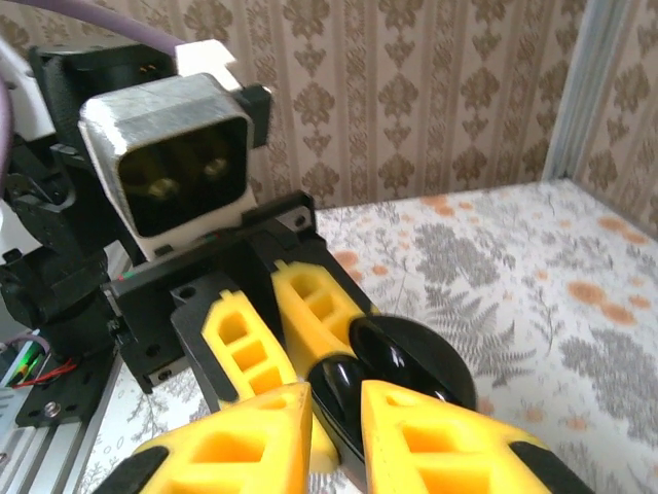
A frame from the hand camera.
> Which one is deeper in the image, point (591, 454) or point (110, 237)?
point (591, 454)
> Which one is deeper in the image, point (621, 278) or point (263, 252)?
point (621, 278)
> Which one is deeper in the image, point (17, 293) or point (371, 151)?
point (371, 151)
